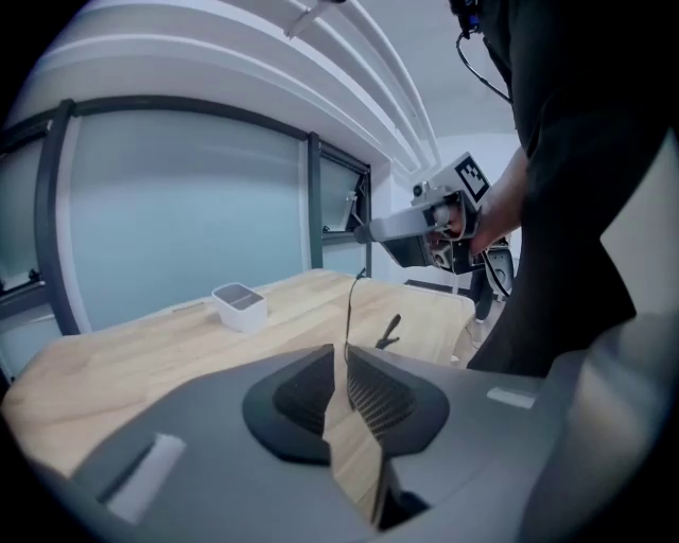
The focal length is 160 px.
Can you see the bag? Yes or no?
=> No.
At which pixel can you see the small white open box, and how far away, in centimeters? Write "null" for anything that's not in the picture.
=> (x=239, y=304), 37 centimetres
